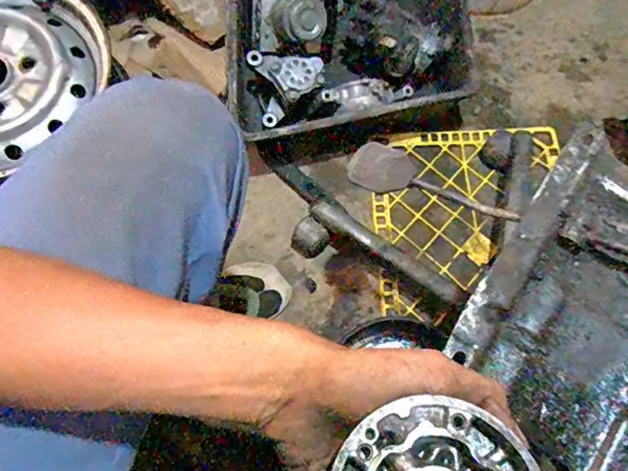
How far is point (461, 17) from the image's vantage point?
2.592ft

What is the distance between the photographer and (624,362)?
35.0cm

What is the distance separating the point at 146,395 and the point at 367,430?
4.55 inches

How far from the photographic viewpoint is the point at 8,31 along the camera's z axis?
2.361 feet

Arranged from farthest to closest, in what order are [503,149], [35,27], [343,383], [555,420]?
1. [503,149]
2. [35,27]
3. [555,420]
4. [343,383]

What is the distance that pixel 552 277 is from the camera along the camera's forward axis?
1.200 ft

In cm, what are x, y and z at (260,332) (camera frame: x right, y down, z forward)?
(-2.8, 5.2, 26.4)

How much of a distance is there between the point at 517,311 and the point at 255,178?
529 mm

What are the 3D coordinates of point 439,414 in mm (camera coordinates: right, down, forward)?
(59, 85, 237)

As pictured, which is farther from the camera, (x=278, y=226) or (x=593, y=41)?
(x=593, y=41)

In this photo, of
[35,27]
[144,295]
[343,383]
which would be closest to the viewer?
[343,383]

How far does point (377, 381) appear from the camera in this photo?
24.0cm

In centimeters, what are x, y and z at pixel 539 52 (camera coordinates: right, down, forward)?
(41.2, -33.4, 91.4)

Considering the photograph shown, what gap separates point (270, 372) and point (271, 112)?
597 millimetres

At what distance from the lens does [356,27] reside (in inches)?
30.41

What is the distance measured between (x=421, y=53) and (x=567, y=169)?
0.480 metres

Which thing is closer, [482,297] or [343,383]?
[343,383]

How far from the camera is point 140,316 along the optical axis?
0.264 meters

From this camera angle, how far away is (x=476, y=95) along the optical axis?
34.71 inches

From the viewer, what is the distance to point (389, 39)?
78.0 centimetres

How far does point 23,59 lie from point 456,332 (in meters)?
0.718

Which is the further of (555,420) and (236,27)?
(236,27)

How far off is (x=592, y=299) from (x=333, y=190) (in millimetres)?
514
